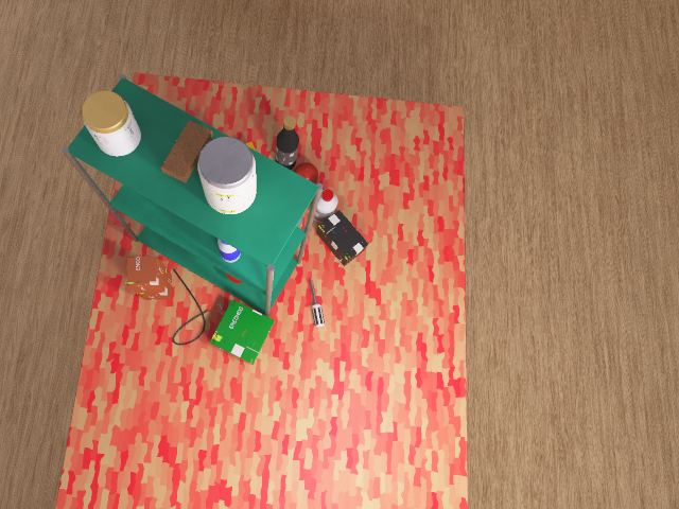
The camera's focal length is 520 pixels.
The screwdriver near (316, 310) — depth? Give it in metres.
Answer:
1.39 meters
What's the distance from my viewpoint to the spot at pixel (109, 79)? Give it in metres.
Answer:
2.32 meters
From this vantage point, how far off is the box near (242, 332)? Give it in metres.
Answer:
1.31 meters
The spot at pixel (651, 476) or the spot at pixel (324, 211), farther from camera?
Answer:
The spot at pixel (651, 476)
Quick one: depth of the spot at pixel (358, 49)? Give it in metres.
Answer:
2.54 meters
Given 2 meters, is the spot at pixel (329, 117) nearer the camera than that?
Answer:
Yes
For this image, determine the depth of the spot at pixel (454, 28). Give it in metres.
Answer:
2.65 meters
